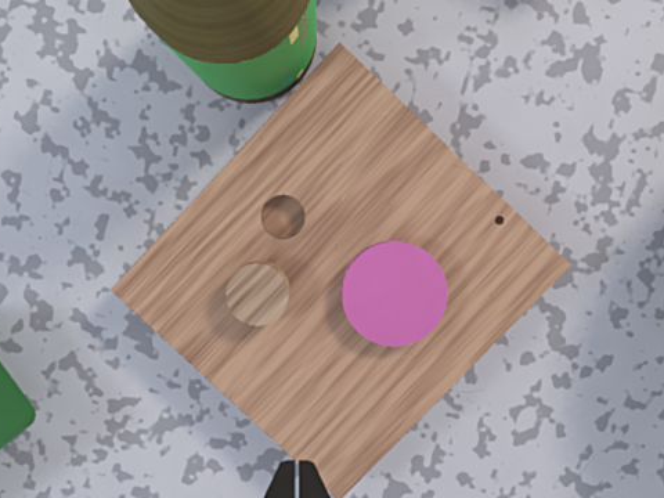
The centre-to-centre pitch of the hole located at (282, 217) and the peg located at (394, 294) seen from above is 60 mm.
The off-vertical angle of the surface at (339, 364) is 90 deg.
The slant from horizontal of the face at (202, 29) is 60 deg.
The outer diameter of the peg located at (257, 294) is 27 mm.
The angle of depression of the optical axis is 86 deg.
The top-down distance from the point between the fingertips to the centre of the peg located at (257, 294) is 31 mm.
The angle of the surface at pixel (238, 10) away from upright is 30 deg.
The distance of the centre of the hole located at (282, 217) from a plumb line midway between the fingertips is 57 mm.
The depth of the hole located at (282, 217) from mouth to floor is 8 mm.
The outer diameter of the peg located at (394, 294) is 47 mm.
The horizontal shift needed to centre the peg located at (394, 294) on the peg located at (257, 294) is 60 mm.
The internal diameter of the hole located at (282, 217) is 20 mm.
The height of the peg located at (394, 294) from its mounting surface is 10 mm.
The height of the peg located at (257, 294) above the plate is 13 mm.
